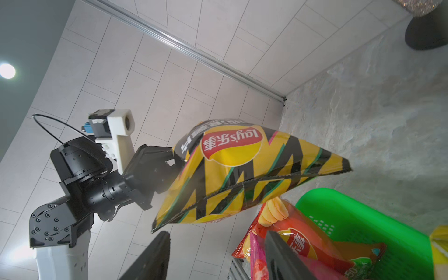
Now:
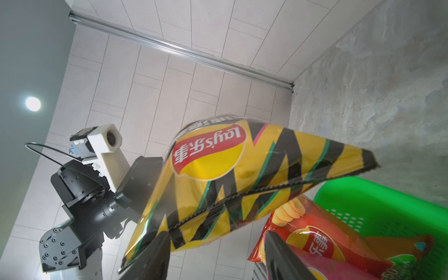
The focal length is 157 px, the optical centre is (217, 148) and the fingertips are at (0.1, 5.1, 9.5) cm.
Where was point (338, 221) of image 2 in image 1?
[315, 226]
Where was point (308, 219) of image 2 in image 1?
[290, 222]
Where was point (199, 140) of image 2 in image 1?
[225, 135]
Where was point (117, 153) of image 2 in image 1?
[128, 138]
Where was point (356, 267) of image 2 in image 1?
[325, 265]
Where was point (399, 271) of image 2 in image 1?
[358, 270]
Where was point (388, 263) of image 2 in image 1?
[351, 264]
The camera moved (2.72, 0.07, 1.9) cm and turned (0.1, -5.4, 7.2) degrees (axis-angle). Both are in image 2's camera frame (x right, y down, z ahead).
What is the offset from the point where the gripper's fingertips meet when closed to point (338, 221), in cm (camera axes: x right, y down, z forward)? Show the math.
Same point in image 1: (315, 226)
Lens distortion: small
Corrected for the turn = (315, 226) rotated by (-0.1, 5.4, -7.2) degrees = (347, 217)
Disparity in x = 347 - 338 = 9 px, too small to triangulate
Estimated depth ≈ 23.2 cm
Right of the camera ≈ 18.1 cm
Down from the camera ≈ 10.1 cm
Offset = (right, down, depth) - fingertips = (18.1, 10.1, 23.2) - (0.1, 5.1, 9.5) = (18.0, 5.0, 13.7) cm
Between the fingers? no
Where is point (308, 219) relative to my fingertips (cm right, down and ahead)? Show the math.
Same point in image 1: (290, 222)
Lens distortion: small
Corrected for the turn = (290, 222) rotated by (-0.1, 5.4, -7.2) degrees = (318, 215)
Disparity in x = 318 - 308 = 10 px
Pixels from centre = 318 - 217 = 101 px
Depth = (focal length × move right - pixels from centre × move ahead) / disparity = (157 × 2.72 - 101 × 1.9) / 10 = (427.04 - 191.9) / 10 = 235.14 / 10 = 23.5 cm
Right of the camera ≈ 13.8 cm
Down from the camera ≈ 9.9 cm
Offset = (right, down, depth) - fingertips = (13.8, 9.9, 23.5) - (0.1, 5.1, 9.5) = (13.7, 4.8, 14.0) cm
Between the fingers? no
